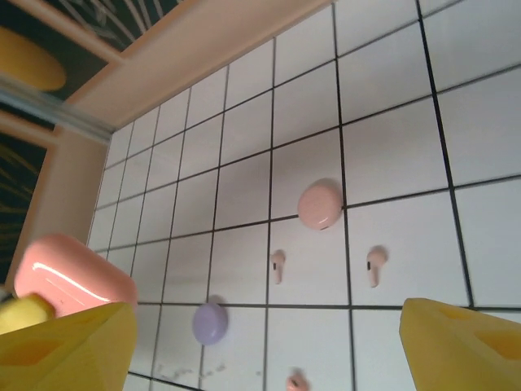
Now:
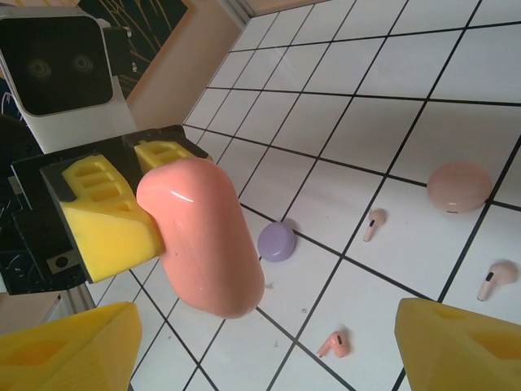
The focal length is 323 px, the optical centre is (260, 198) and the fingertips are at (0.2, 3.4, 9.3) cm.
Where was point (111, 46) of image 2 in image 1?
out of view
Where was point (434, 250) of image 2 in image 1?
[327, 264]
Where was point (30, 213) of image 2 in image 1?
out of view
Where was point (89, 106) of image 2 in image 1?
out of view
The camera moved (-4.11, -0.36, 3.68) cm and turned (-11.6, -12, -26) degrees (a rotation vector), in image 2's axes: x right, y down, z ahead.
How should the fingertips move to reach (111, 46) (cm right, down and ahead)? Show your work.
In image 1: out of view, so can't triangulate
Depth ≈ 15.9 cm
Right of the camera = (x − centre x) × depth ÷ focal length = (111 − 260) × 15.9 ÷ 323 = -7.3 cm
Down from the camera = (y − centre y) × depth ÷ focal length = (46 − 198) × 15.9 ÷ 323 = -7.5 cm
Offset = (right, down, depth) − fingertips = (-7.3, -7.5, 15.9) − (0.2, 3.4, 9.3) = (-7.5, -10.9, 6.6) cm
Between the fingers? no
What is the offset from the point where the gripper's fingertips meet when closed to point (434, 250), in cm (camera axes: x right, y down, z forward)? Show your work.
In image 1: (327, 264)
Lens distortion: small
With the camera's turn undone = (327, 264) rotated by (11.6, 12, 26) degrees = (373, 240)
Shift in x = 373 − 434 = -61 px
Pixels from centre = 373 − 260 = 113 px
Depth = (focal length × move right − pixels from centre × move ahead) ÷ shift = (323 × (-4.11) − 113 × 3.68) ÷ (-61) = (-1327.53 − 415.84) ÷ (-61) = -1743.37 ÷ (-61) = 28.6 cm
Right of the camera = (x − centre x) × depth ÷ focal length = (434 − 260) × 28.6 ÷ 323 = 15.4 cm
Down from the camera = (y − centre y) × depth ÷ focal length = (250 − 198) × 28.6 ÷ 323 = 4.6 cm
Offset = (right, down, depth) − fingertips = (15.4, 4.6, 28.6) − (0.2, 3.4, 9.3) = (15.2, 1.2, 19.3) cm
Between the fingers? no
